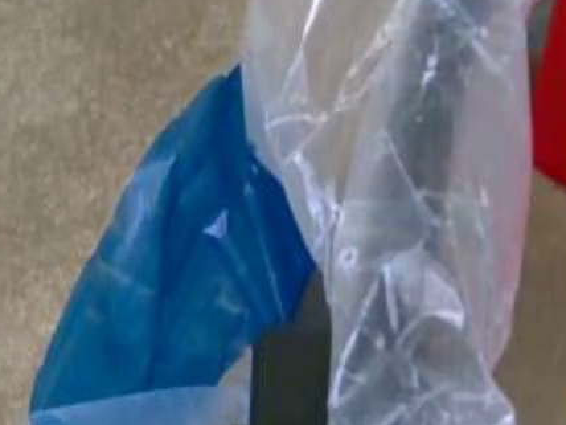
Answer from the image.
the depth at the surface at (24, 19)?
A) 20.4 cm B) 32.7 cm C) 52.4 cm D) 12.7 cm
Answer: C) 52.4 cm
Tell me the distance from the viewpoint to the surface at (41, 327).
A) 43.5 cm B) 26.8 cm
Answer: A) 43.5 cm
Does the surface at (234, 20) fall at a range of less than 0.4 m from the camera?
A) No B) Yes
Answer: A) No
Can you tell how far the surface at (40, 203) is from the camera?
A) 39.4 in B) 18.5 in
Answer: B) 18.5 in
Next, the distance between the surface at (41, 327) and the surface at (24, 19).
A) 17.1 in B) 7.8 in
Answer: B) 7.8 in
